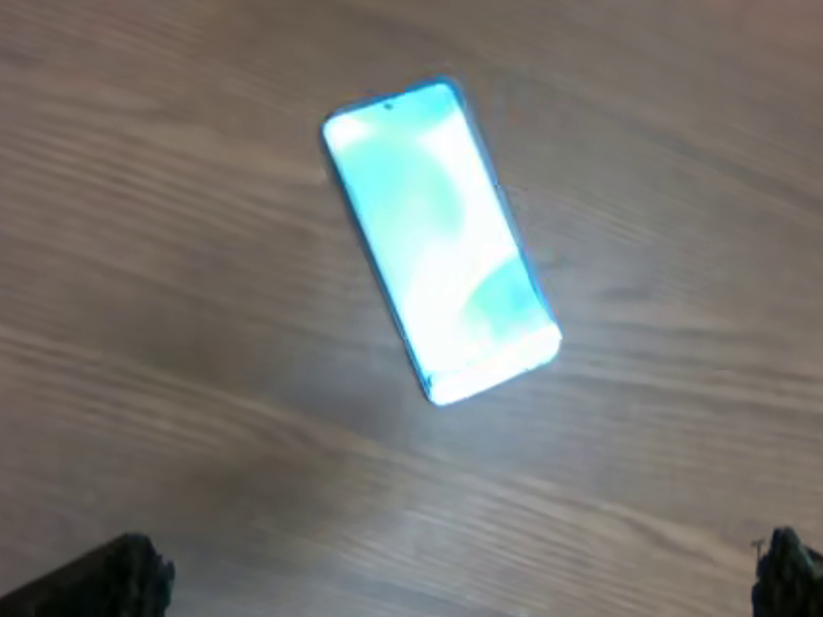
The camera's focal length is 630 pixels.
Along the camera's viewing axis, the slim light-blue-screened smartphone at <473, 317> is thirty-three centimetres out.
